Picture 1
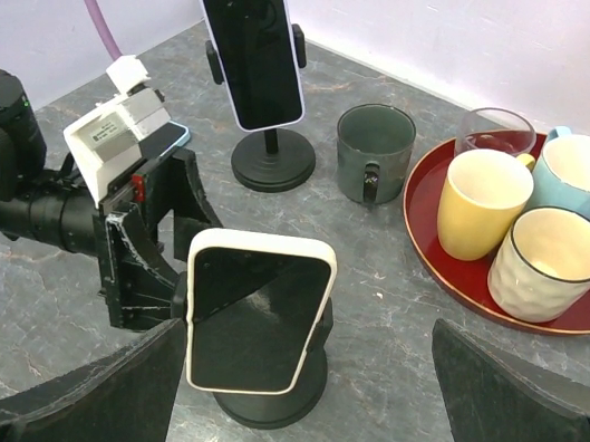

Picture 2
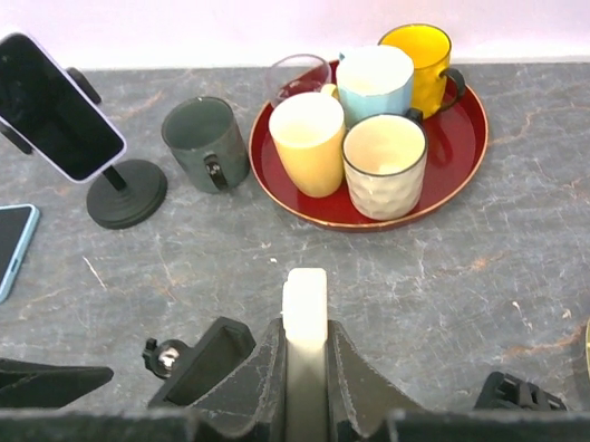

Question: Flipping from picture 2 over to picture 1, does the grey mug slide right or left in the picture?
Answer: Right

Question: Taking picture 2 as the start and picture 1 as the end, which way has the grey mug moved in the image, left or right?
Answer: Right

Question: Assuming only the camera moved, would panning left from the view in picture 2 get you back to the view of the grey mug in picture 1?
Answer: Yes

